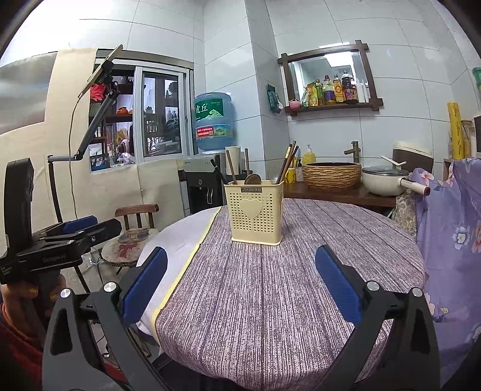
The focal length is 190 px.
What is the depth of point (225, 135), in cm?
113.1
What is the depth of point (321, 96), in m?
1.107
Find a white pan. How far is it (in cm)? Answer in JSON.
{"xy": [386, 181], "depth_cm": 66.6}
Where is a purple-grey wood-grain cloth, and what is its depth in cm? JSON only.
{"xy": [251, 315], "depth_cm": 23.2}
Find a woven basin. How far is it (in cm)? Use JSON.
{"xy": [334, 177], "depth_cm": 88.4}
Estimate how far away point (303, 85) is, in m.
1.232
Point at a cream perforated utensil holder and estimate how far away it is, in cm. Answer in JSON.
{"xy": [254, 205], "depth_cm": 43.9}
